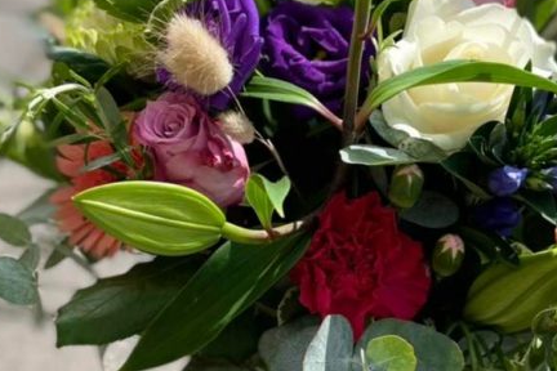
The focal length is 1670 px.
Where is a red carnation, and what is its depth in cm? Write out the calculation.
Pixel: (362, 266)
Edges: (319, 218), (414, 316)
Apparent size = √((414 - 319)² + (316 - 218)²) = 136 px
True size ≈ 5.7 cm
Depth = focal length · true size / apparent size = 1670 · 5.7 / 136 = 70.0 cm
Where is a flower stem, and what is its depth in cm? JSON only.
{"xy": [357, 48], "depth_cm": 66.1}
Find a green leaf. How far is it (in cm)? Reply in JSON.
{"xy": [460, 76], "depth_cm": 63.3}
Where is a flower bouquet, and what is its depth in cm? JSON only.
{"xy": [402, 155], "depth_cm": 66.3}
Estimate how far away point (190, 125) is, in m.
0.655
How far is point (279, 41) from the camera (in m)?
0.685
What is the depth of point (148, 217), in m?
0.632
